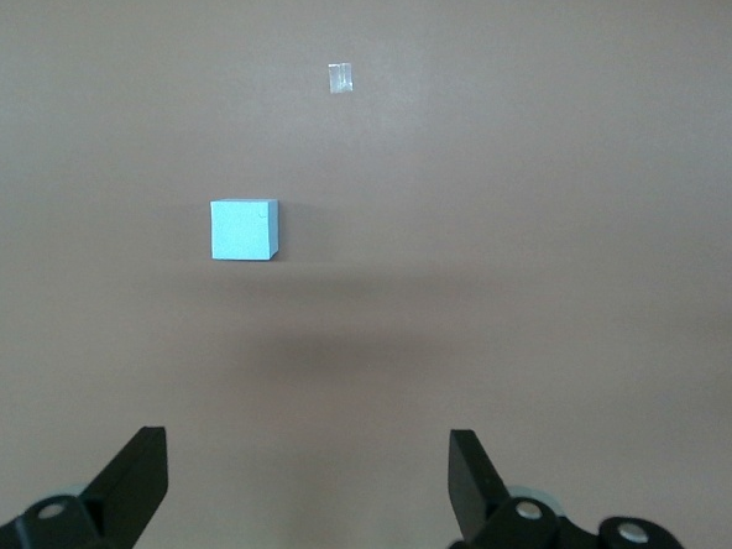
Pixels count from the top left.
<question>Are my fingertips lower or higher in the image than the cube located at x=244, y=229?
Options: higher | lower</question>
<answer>lower</answer>
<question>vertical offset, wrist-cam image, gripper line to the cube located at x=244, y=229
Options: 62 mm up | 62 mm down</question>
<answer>62 mm up</answer>
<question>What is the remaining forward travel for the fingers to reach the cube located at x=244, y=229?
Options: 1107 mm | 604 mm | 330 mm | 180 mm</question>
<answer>330 mm</answer>
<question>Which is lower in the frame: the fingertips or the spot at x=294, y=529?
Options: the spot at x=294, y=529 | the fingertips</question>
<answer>the spot at x=294, y=529</answer>
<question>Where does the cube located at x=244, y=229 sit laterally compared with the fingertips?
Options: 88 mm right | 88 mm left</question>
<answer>88 mm left</answer>
